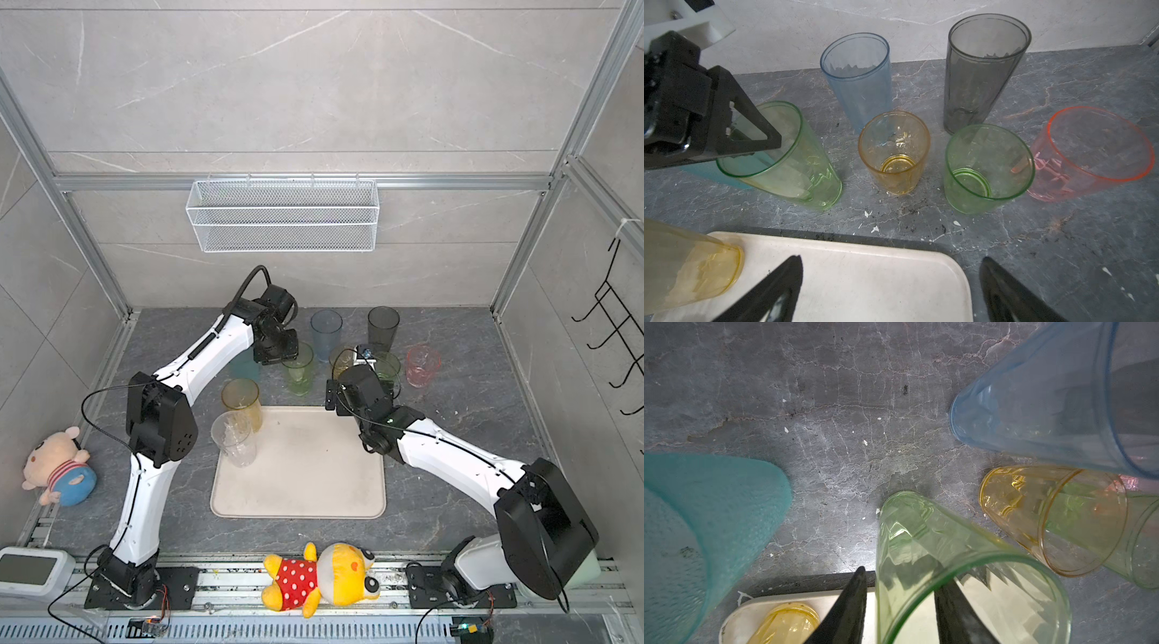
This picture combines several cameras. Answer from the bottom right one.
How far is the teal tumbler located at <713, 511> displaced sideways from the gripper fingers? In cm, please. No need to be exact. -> 8 centimetres left.
